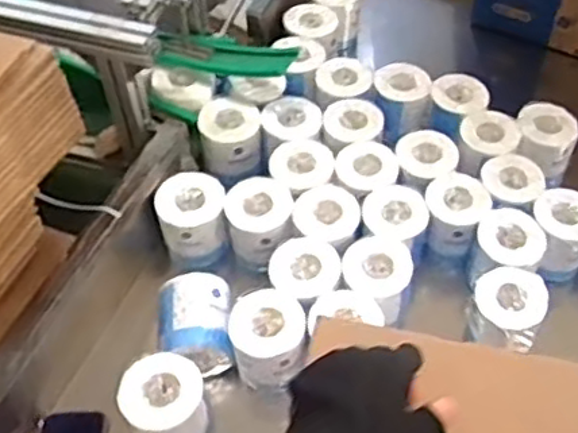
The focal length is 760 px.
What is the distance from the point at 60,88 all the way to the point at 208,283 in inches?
12.22

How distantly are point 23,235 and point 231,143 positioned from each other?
32.7 cm

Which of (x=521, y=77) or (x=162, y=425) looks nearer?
(x=162, y=425)

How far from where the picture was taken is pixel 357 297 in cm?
99.7

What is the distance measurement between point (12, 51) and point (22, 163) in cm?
13.0

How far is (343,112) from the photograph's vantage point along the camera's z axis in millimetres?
1206

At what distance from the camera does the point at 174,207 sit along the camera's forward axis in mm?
1106

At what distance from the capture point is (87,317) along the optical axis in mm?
1091

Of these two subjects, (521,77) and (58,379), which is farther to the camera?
(521,77)

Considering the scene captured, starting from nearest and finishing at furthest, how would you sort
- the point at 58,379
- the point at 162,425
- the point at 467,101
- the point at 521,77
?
the point at 162,425 < the point at 58,379 < the point at 467,101 < the point at 521,77

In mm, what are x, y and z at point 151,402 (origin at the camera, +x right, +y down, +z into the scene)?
(-157, 217, 929)

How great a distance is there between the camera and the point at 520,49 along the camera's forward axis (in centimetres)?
150.3

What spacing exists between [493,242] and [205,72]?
1.692 feet

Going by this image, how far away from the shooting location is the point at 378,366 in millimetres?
530

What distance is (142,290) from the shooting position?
1182mm

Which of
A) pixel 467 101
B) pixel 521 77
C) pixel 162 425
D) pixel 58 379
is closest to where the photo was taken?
pixel 162 425

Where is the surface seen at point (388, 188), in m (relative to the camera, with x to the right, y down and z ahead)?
(0.147, -0.042, 1.115)

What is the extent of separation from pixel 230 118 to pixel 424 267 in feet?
1.248

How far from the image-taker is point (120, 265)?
45.04 inches

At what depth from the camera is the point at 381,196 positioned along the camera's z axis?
1106 mm

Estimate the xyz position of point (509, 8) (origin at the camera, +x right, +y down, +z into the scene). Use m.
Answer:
(0.430, -0.407, 1.438)

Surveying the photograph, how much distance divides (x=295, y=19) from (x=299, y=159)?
0.325m

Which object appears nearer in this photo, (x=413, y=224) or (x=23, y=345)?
(x=23, y=345)
